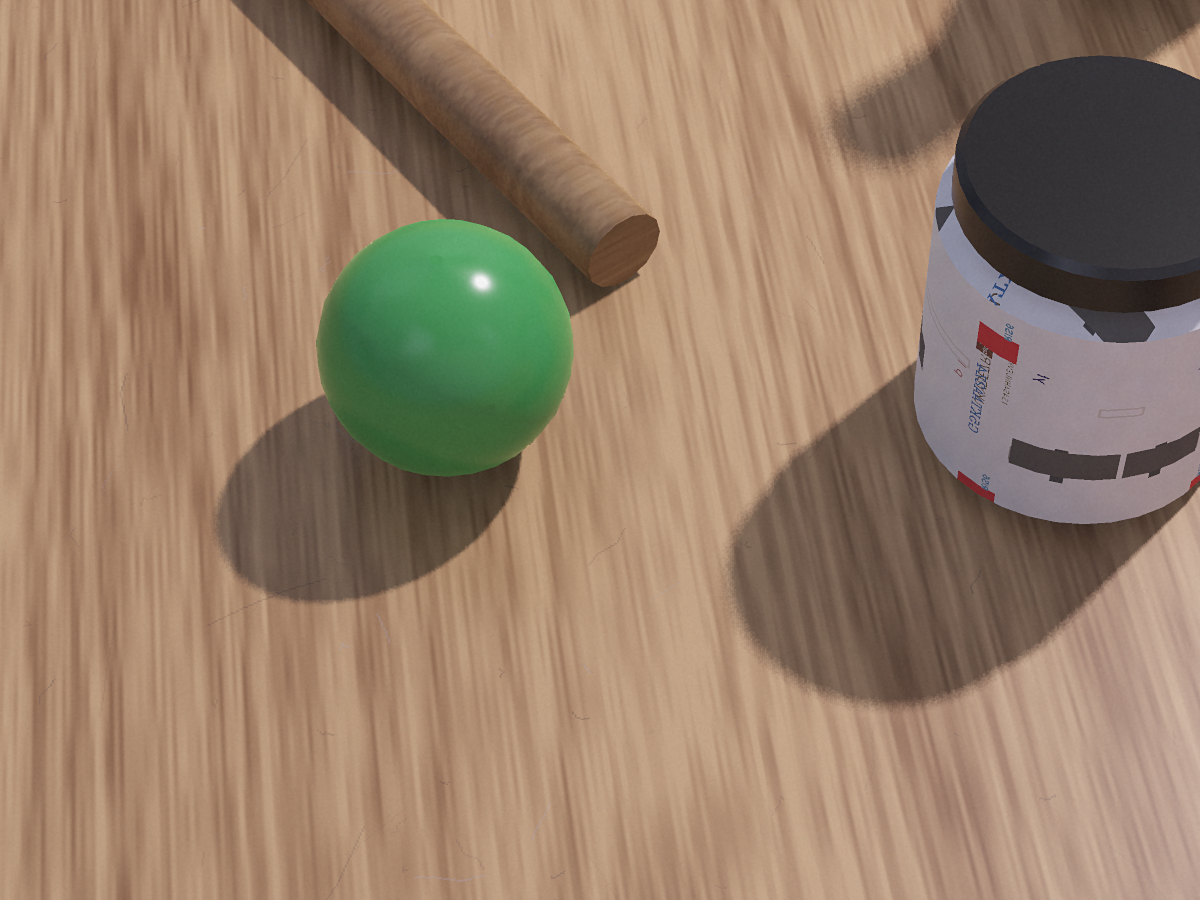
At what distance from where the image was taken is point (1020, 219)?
23.88 inches

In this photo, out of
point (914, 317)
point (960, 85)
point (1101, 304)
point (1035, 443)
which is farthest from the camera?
point (960, 85)

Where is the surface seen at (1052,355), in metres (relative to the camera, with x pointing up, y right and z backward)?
(0.023, 0.108, -0.617)

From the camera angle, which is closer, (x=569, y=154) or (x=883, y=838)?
(x=883, y=838)

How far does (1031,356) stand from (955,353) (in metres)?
0.027

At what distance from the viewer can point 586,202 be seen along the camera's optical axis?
28.07 inches

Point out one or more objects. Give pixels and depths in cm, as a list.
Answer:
- ball (445, 347): 63.6 cm

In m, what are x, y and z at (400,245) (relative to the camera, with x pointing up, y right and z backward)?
(0.052, -0.050, -0.650)

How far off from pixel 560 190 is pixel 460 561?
11.6 cm

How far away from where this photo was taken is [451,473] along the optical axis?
2.174ft

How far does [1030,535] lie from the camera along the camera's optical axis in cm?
66.9

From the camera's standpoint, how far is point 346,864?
61.2 centimetres

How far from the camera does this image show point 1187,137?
62.3 cm

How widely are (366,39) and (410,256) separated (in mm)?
144

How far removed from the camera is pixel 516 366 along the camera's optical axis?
0.643 metres

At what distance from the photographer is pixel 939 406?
26.17 inches

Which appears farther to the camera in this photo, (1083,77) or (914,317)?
(914,317)

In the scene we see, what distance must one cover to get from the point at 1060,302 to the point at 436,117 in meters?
0.221
